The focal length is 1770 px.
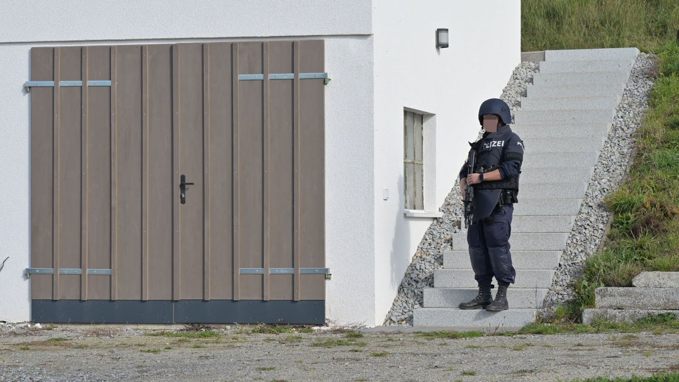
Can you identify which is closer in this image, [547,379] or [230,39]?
[547,379]

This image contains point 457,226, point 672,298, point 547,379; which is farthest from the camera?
point 457,226

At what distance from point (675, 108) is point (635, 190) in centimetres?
365

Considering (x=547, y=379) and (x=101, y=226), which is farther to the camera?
(x=101, y=226)

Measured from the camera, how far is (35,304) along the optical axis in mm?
17391

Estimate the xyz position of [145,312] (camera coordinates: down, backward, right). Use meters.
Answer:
(1.16, -16.98, -1.87)

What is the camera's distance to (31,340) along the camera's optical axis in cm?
1552

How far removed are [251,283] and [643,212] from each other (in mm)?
4043

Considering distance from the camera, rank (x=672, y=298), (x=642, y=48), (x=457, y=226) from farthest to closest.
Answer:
(x=642, y=48), (x=457, y=226), (x=672, y=298)

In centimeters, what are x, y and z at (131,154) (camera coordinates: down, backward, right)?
(-35, -1717, -202)

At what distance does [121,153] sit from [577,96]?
815 centimetres

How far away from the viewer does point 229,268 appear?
661 inches

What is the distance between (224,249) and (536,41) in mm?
14544

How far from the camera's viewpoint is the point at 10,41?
17.7m

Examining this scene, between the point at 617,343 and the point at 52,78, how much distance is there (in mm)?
6956

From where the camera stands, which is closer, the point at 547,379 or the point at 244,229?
the point at 547,379

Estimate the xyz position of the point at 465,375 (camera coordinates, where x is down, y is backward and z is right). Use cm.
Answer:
(113, -1080, 77)

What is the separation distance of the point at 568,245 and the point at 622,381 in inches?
324

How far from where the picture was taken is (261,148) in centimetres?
1681

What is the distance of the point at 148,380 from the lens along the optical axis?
1090cm

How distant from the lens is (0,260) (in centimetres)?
1756

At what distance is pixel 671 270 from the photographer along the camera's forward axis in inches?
625

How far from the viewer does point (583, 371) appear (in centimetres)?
1061
